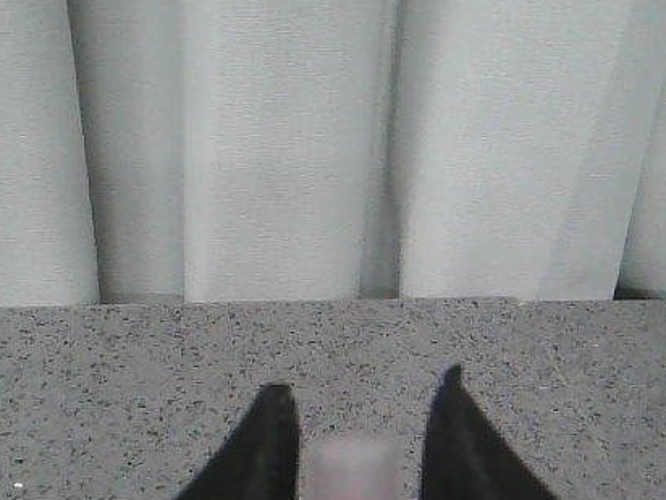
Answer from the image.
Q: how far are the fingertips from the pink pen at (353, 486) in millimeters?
214 mm

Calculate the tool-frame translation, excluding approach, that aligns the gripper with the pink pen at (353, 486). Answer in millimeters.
left: 3 mm and down: 140 mm

